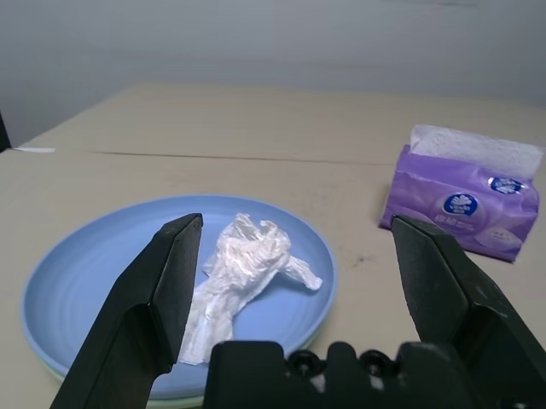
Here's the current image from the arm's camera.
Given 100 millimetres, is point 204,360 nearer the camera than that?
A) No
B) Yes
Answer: A
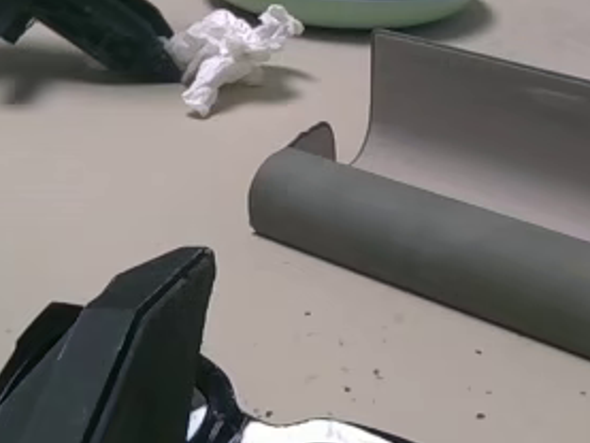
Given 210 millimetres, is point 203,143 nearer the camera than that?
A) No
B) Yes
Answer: A
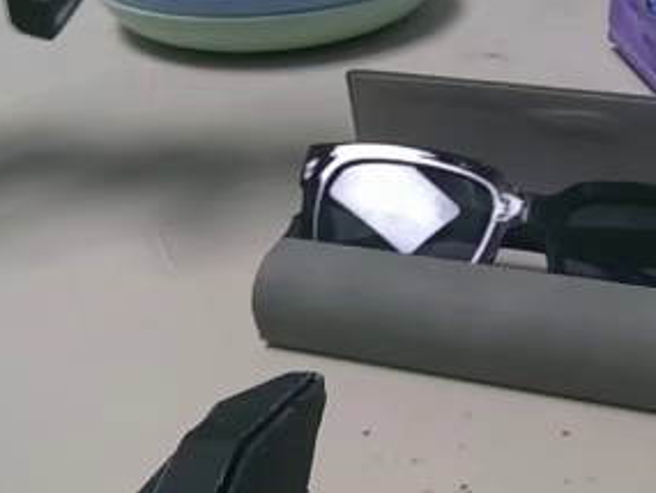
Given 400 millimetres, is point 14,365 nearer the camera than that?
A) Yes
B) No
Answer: A
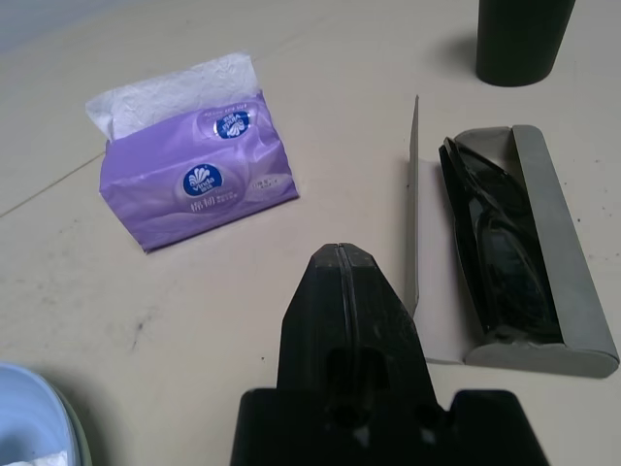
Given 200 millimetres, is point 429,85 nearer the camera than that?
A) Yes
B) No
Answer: B
